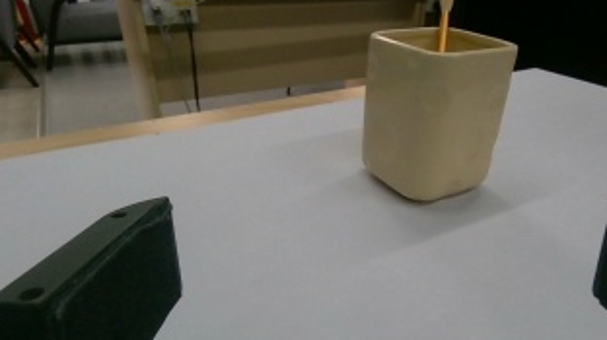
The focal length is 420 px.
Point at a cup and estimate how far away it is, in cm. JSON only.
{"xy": [436, 111], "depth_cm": 27.9}
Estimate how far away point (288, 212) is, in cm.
30.9
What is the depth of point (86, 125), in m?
2.24
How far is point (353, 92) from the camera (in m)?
0.61
